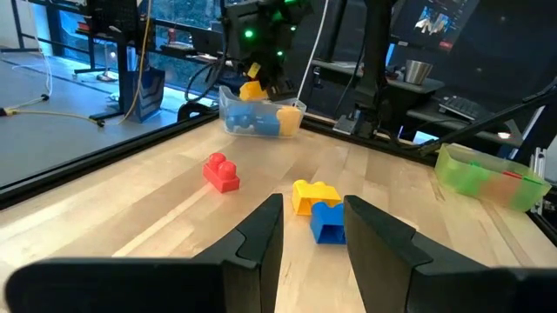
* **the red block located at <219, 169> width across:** 6.2 centimeters
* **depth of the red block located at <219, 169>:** 42.7 centimeters
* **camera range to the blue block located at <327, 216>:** 36.7 centimeters
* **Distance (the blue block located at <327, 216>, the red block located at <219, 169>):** 17.5 centimeters
